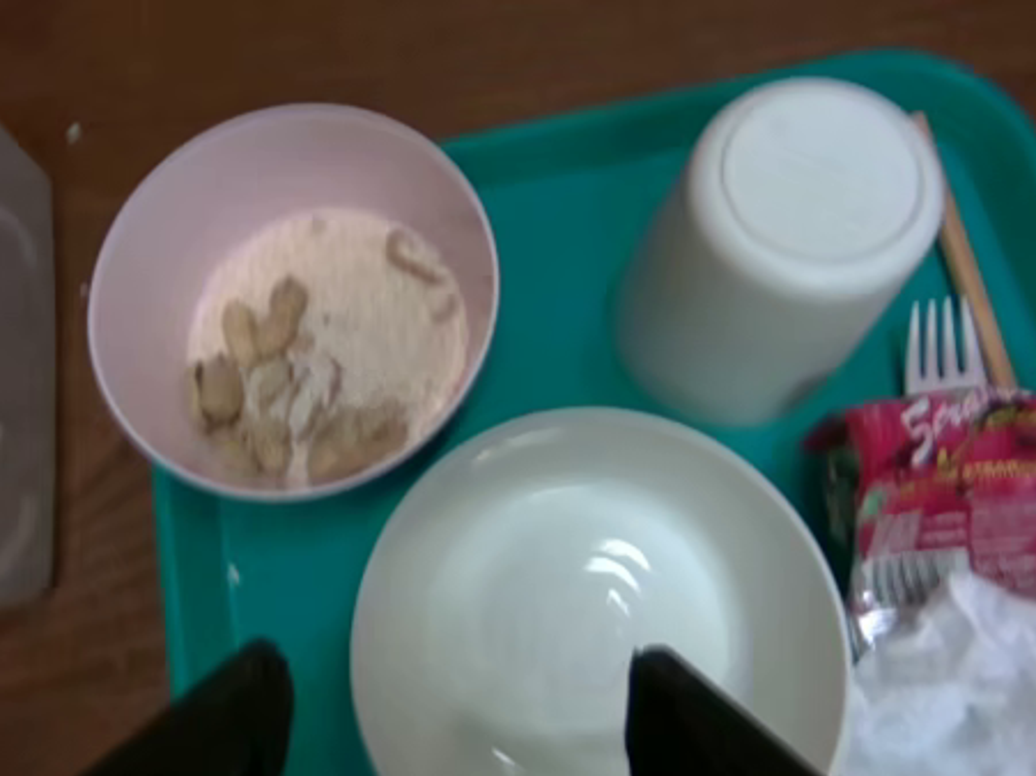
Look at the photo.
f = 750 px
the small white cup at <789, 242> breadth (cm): 5.8
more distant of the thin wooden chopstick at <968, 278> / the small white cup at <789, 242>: thin wooden chopstick
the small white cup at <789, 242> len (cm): 10.0
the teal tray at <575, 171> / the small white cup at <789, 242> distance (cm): 12.0
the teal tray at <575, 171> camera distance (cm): 26.9
